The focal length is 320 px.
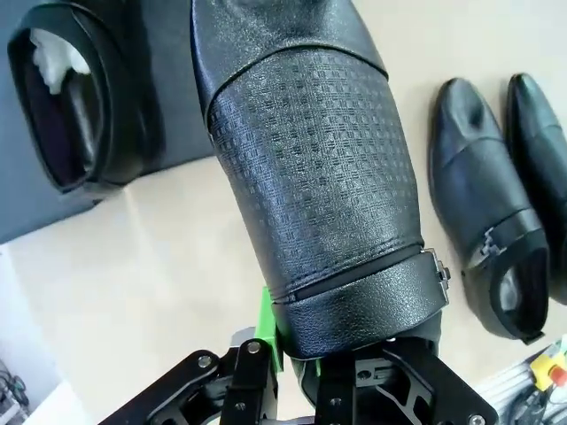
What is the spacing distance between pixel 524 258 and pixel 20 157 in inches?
18.55

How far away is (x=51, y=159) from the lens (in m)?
0.166

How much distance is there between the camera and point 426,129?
299 millimetres

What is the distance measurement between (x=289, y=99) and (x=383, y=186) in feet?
0.136

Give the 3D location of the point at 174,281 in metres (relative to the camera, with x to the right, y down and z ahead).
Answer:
(-0.121, 0.069, 0.332)

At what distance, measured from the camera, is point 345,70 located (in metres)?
0.101

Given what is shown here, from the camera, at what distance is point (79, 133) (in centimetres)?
19.1

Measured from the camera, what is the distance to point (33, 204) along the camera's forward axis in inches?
9.87

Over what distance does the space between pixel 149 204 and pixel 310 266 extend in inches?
10.51

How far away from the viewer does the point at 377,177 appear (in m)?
0.101

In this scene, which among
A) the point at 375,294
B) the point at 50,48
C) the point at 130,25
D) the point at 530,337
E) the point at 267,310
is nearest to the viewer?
the point at 375,294

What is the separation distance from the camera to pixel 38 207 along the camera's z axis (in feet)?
0.830

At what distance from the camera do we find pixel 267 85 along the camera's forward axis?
98mm

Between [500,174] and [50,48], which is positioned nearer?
[50,48]

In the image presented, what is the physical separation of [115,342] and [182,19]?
1.209 ft

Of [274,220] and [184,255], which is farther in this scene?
[184,255]

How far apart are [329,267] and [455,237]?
24.7 cm

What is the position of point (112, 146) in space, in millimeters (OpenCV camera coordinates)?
(-99, -41, 164)

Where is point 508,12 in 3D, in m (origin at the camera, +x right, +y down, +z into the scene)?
(0.277, -0.255, 0.266)

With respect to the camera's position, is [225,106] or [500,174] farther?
[500,174]

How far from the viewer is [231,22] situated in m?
0.099

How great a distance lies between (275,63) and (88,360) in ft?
1.474

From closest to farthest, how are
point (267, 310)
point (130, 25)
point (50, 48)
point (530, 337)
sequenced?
point (267, 310) < point (50, 48) < point (130, 25) < point (530, 337)
